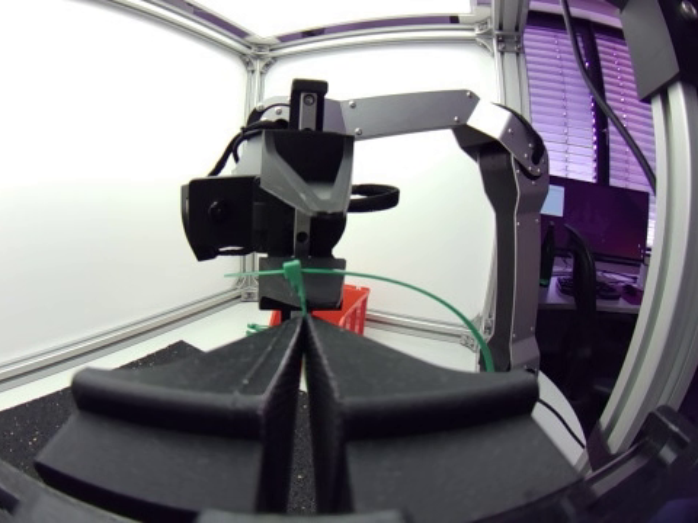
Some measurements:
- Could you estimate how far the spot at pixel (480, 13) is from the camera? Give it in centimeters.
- The spot at pixel (480, 13) sits about 55.5 cm away.
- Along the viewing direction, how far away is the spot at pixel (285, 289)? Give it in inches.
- 7.1 in.
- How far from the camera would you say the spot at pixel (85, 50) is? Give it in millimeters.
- Its depth is about 383 mm.
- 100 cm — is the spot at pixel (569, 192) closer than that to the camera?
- No.
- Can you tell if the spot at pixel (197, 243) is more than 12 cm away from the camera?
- Yes.
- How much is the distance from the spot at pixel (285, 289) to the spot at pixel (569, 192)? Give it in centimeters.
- The distance is about 178.7 cm.
